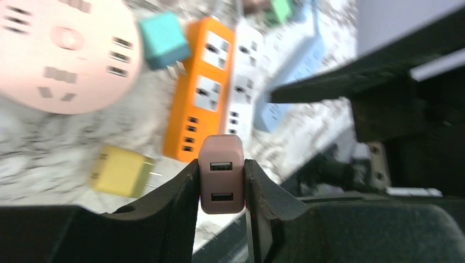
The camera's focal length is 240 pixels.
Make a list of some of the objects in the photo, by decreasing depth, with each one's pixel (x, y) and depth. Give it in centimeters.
1. green block: [279, 11]; 34.6 cm
2. orange rectangular block: [199, 97]; 25.7 cm
3. light blue block: [165, 43]; 22.4 cm
4. yellow block: [117, 171]; 20.8 cm

